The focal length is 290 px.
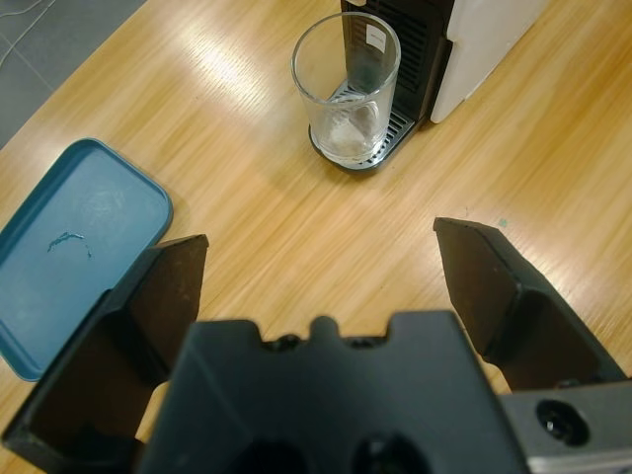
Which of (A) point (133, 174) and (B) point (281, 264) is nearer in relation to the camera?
(B) point (281, 264)

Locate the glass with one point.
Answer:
[346,88]

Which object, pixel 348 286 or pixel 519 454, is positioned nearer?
pixel 519 454

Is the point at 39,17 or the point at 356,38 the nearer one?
the point at 356,38

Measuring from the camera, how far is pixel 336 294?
10.65 inches

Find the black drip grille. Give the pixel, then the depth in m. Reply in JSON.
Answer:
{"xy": [398, 126], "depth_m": 0.269}

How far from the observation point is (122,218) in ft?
1.036

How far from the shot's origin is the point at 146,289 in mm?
81

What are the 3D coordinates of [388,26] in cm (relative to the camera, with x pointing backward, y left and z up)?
(-19.2, -4.4, 15.2)

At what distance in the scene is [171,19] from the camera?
1.212ft

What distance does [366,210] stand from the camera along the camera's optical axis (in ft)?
0.926

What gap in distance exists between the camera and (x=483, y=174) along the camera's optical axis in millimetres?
274

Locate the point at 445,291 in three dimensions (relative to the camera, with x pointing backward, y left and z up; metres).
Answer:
(-0.258, -0.108, -0.031)

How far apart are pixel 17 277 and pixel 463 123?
1.662ft

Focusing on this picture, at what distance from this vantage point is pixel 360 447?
0.040 m

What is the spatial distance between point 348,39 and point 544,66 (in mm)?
212

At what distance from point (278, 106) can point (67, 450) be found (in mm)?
333

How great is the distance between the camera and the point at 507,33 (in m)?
0.244

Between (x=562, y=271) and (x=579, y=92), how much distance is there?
17.9 centimetres
